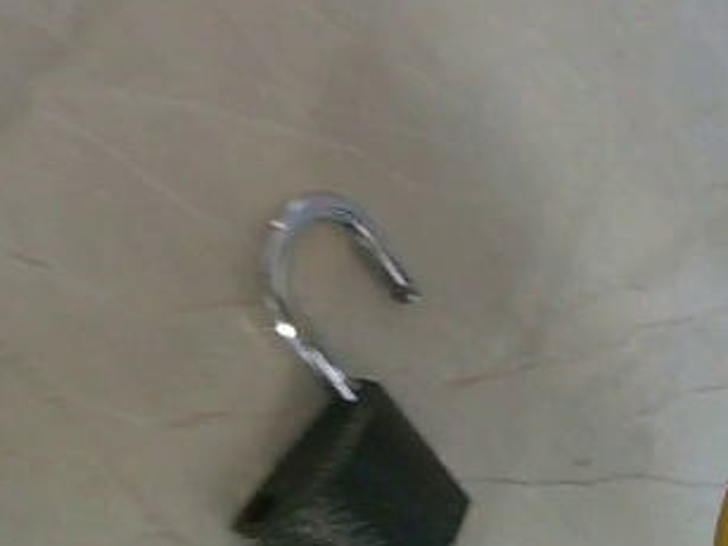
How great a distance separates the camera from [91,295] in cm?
13.3

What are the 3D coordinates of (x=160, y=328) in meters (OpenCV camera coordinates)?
(-0.031, 0.008, 0.140)

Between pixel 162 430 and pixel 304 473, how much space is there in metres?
0.023

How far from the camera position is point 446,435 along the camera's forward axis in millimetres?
173

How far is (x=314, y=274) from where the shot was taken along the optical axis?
0.156 metres

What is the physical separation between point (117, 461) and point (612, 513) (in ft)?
0.349

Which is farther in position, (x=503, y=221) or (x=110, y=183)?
(x=503, y=221)

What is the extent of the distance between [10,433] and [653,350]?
5.24 inches

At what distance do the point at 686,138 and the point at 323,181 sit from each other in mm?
94

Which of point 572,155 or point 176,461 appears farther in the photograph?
point 572,155

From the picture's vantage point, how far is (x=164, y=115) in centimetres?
13.9

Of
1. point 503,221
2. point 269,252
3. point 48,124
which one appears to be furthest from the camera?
point 503,221

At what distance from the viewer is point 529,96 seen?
183mm

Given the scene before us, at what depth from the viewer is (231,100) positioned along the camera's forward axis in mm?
145

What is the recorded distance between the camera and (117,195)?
0.135 m

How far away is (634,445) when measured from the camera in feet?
0.662

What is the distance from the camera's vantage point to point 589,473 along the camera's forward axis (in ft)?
0.638

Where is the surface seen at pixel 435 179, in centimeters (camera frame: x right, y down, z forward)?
(1.2, -1.7, 17.0)

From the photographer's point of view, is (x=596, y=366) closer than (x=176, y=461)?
No

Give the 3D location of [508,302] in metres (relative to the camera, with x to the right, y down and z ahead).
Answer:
(0.026, 0.005, 0.181)

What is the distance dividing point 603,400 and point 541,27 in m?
0.075

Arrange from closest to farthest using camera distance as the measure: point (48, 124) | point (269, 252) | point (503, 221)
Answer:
point (48, 124)
point (269, 252)
point (503, 221)

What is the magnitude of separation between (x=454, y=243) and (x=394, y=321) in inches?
0.75
